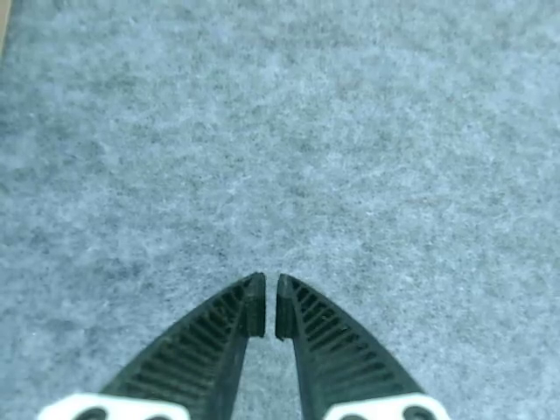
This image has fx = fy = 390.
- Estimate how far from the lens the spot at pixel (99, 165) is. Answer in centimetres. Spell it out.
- fourteen centimetres
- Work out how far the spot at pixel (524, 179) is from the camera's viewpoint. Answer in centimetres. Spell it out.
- sixteen centimetres
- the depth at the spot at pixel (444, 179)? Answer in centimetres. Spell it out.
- fifteen centimetres
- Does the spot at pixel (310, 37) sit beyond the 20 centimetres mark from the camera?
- no
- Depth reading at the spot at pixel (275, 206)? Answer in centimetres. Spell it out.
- fourteen centimetres
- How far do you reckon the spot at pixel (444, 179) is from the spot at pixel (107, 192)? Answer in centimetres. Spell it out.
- twelve centimetres
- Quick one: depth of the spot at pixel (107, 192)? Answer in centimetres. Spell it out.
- fourteen centimetres
